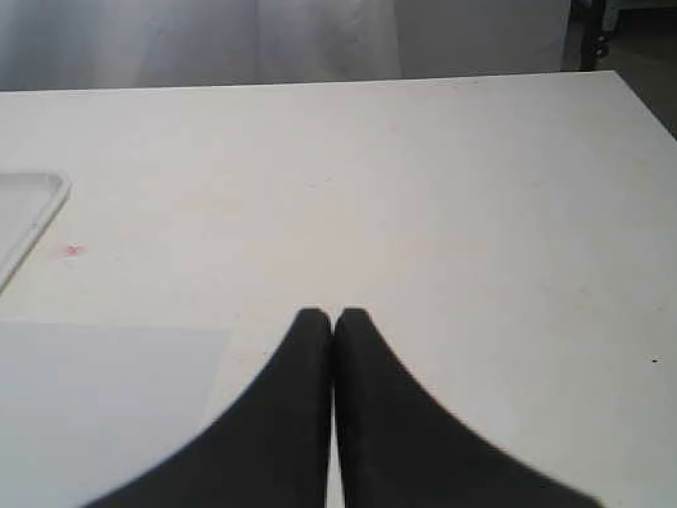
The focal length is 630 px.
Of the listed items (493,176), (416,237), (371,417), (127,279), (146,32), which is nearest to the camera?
(371,417)

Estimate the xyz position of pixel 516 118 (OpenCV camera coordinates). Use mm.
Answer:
(167, -127, 593)

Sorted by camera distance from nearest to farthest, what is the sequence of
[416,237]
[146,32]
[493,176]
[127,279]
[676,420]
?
[676,420]
[127,279]
[416,237]
[493,176]
[146,32]

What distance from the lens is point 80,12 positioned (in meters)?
0.749

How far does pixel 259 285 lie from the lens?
1.335 ft

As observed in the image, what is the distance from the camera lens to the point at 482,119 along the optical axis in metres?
0.594

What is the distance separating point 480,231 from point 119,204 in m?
0.273

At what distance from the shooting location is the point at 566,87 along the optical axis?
64.8 centimetres

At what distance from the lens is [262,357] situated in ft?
1.175

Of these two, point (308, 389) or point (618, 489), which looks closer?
point (308, 389)

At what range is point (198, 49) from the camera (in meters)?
0.781

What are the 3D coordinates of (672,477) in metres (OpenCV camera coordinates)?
(0.150, 0.100, 0.297)

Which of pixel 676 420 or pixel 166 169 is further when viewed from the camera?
pixel 166 169

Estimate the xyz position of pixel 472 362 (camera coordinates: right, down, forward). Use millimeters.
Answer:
(73, 59, 353)

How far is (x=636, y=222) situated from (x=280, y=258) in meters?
0.254

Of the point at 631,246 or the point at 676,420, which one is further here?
the point at 631,246

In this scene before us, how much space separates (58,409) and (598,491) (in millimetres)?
263

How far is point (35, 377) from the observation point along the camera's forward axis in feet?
1.140

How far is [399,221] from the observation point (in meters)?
0.462

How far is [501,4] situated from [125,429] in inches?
28.07

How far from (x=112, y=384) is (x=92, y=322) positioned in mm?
54

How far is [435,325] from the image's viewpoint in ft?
1.235

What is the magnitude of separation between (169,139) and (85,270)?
189 mm
